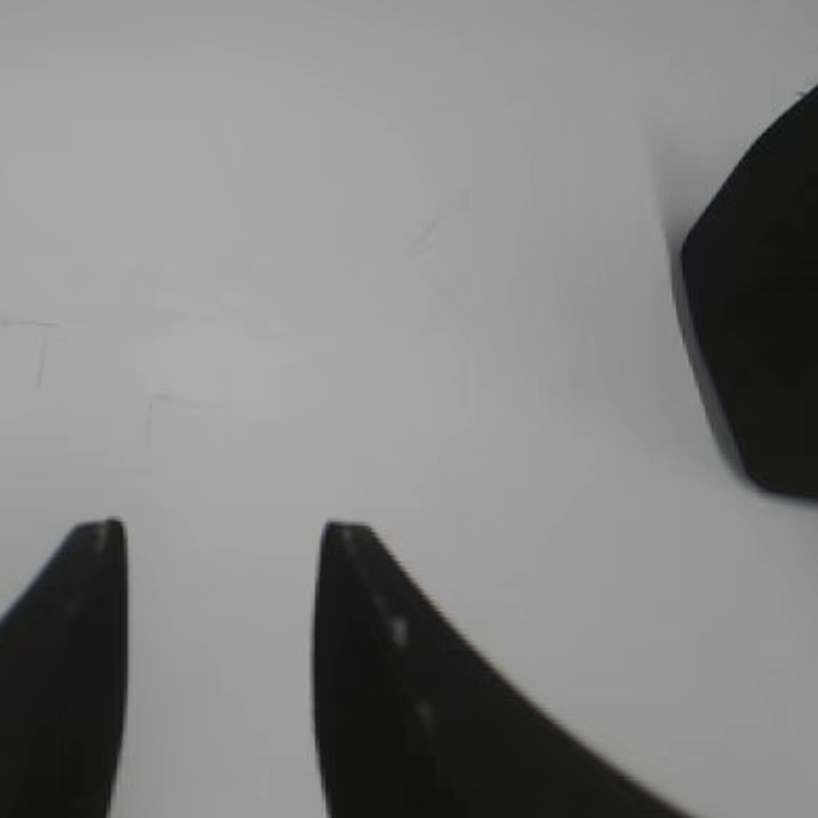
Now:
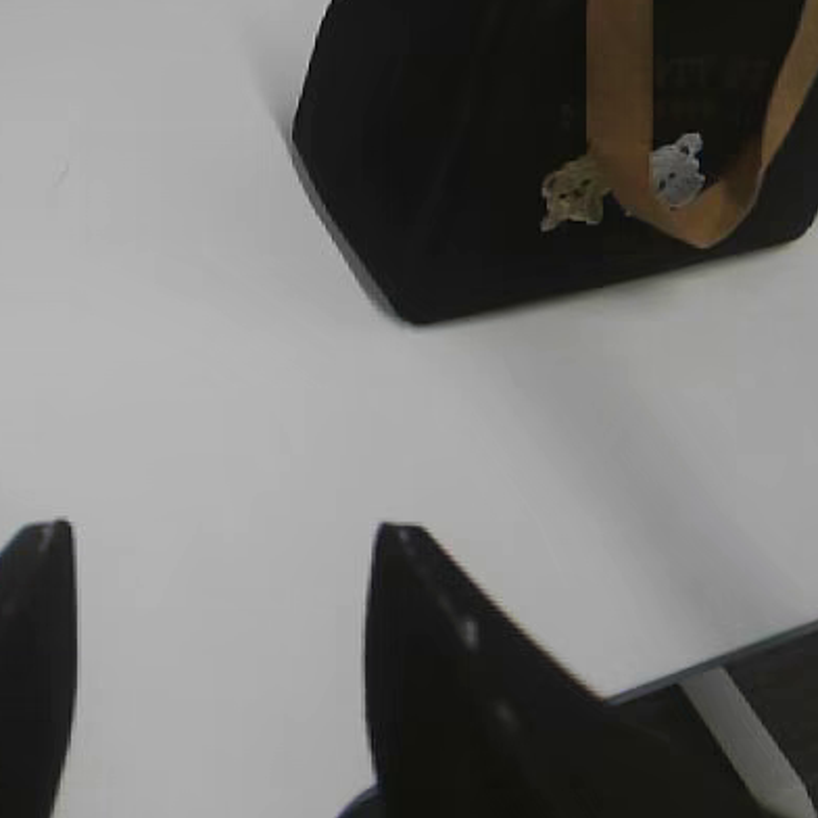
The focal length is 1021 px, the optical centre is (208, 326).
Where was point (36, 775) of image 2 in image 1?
on the gripper
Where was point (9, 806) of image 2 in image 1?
on the gripper
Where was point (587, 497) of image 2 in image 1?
out of view
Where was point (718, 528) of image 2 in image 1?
out of view
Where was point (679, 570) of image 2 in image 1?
out of view
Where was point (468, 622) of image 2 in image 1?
on the gripper
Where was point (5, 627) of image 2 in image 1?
on the gripper
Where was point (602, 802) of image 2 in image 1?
on the gripper
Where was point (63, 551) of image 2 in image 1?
on the gripper
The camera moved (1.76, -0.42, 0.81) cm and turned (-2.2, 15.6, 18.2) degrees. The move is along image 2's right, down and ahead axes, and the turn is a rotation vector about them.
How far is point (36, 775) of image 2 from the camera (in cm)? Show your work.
In image 1: it moves with the camera, so can't triangulate
Depth ≈ 9.9 cm
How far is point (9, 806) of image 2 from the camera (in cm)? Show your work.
In image 1: it moves with the camera, so can't triangulate
Depth ≈ 8.8 cm
